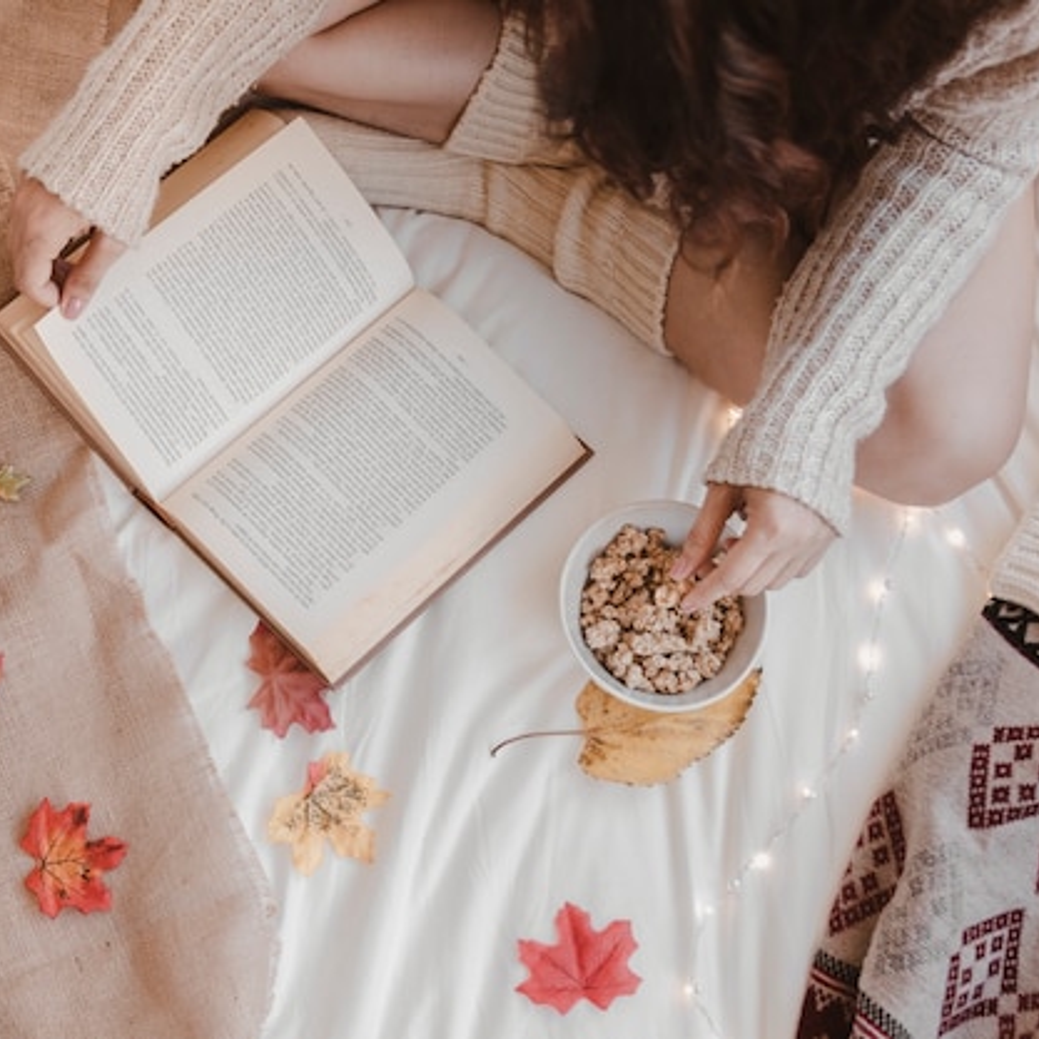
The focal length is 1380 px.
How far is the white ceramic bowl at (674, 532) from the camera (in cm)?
106.0
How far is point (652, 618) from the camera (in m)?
1.059
